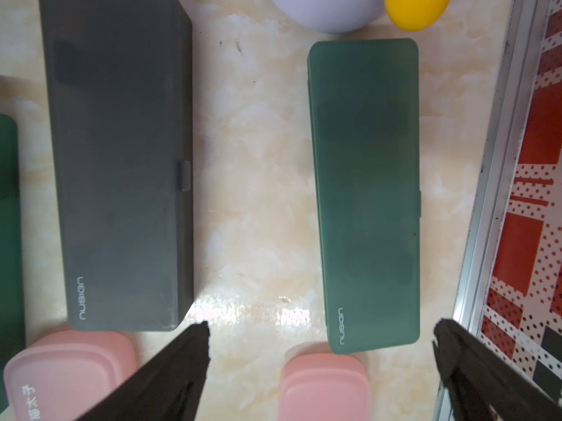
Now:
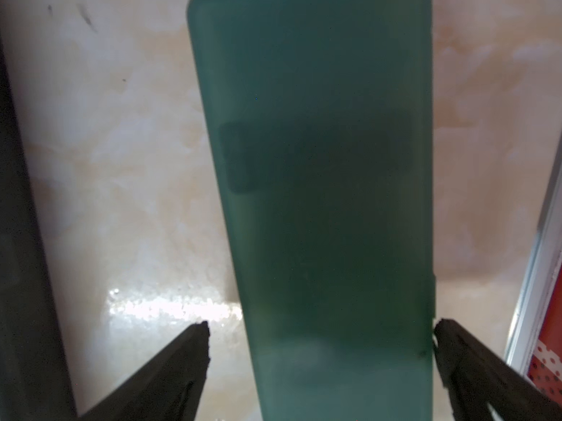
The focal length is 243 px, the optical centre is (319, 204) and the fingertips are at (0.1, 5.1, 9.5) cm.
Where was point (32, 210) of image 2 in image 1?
[191, 153]
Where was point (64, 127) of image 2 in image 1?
[217, 105]
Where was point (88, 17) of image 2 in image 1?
[240, 48]
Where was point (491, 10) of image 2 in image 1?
[449, 55]
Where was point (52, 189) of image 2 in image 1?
[204, 141]
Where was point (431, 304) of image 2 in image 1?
[418, 207]
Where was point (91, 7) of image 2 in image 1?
[242, 42]
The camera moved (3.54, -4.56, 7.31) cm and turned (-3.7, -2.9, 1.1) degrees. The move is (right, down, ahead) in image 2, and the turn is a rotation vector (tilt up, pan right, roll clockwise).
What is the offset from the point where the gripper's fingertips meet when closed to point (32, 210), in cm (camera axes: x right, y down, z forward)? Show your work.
Match in image 1: (191, 153)
Lens distortion: small
With the camera's turn undone = (191, 153) rotated by (3.7, 2.9, -1.1) degrees = (203, 140)
Parallax in x = 203 − 32 = 171 px
Pixels from centre = 203 − 319 = -116 px
Depth = (focal length × move right − pixels from centre × move ahead) / parallax = (243 × 3.54 − (-116) × 7.31) / 171 = (860.22 − (-847.96)) / 171 = 1708.18 / 171 = 10.0 cm
Right of the camera = (x − centre x) × depth / focal length = (32 − 319) × 10.0 / 243 = -11.8 cm
Down from the camera = (y − centre y) × depth / focal length = (210 − 204) × 10.0 / 243 = 0.2 cm
From the fingertips = (right, down, depth) − fingertips = (-11.8, 0.2, 10.0) − (0.1, 5.1, 9.5) = (-11.9, -4.9, 0.5) cm
Between the fingers? no
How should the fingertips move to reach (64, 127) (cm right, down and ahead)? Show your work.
Match in image 1: (217, 105)
Lens distortion: small
With the camera's turn undone = (217, 105) rotated by (3.7, 2.9, -1.1) degrees = (226, 90)
Parallax in x = 226 − 64 = 162 px
Pixels from centre = 226 − 319 = -93 px
Depth = (focal length × move right − pixels from centre × move ahead) / parallax = (243 × 3.54 − (-93) × 7.31) / 162 = (860.22 − (-679.83)) / 162 = 1540.05 / 162 = 9.5 cm
Right of the camera ≈ -10.0 cm
Down from the camera ≈ -2.8 cm
From the fingertips = (right, down, depth) − fingertips = (-10.0, -2.8, 9.5) − (0.1, 5.1, 9.5) = (-10.1, -7.9, 0.0) cm
Between the fingers? no
